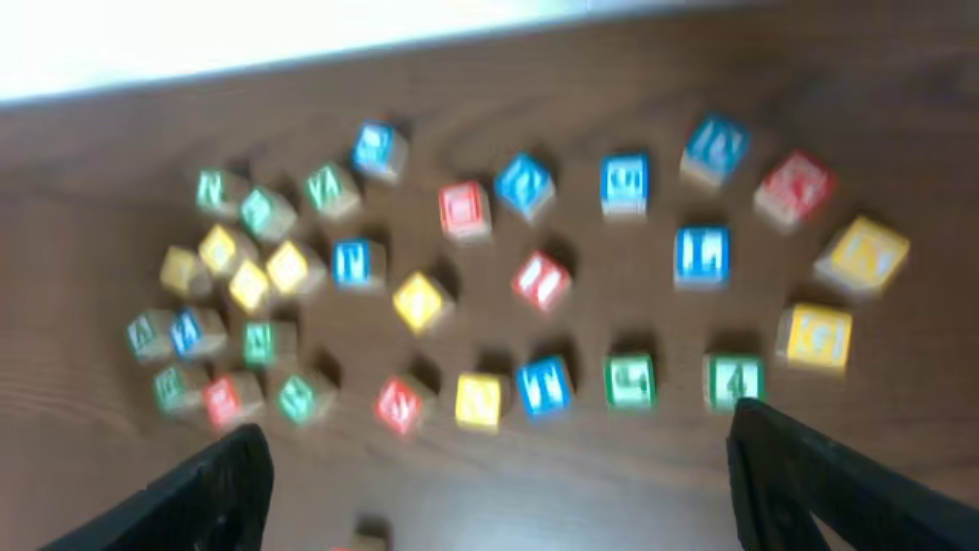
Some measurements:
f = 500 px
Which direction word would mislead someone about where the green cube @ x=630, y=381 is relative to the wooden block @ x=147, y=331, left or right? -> Left.
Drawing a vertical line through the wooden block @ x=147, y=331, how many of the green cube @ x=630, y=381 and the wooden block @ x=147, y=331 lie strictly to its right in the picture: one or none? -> One.
